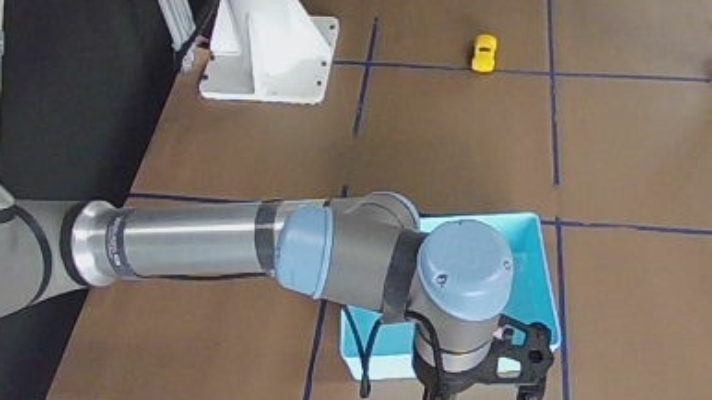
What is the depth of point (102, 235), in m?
0.712
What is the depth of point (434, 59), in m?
1.491
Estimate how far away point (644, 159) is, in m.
1.329
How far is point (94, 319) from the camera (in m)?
1.121
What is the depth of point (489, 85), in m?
1.439
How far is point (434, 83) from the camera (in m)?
1.449
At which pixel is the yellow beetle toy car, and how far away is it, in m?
(486, 45), 1.464 m
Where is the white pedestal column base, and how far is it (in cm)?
(264, 41), 137.1 cm
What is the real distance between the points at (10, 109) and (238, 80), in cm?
83.5
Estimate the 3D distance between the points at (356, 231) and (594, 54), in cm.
111.1
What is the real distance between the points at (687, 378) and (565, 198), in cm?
38.7
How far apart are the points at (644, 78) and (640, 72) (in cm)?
1.8
